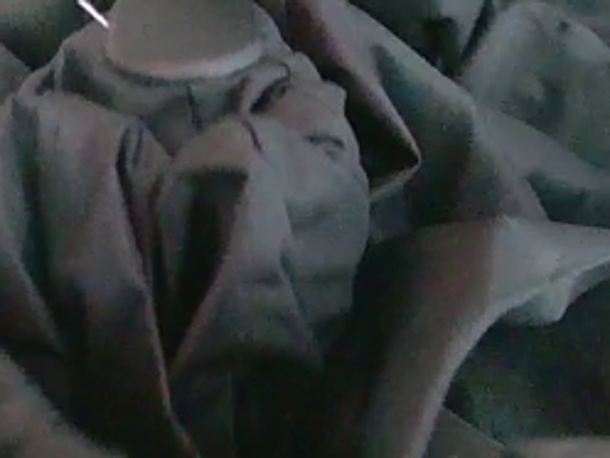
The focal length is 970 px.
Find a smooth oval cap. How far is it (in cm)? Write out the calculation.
Location: (188, 28)
Endpoints: (109, 29), (259, 29)
Apparent span = 259 - 109 = 150 px
Physical span: about 1.5 cm
Distance from the camera = focal length * physical span / apparent span = 970 * 1.5 / 150 = 9.7 cm
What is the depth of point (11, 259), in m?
0.085
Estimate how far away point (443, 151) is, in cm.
12.2
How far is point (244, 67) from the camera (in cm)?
9.4
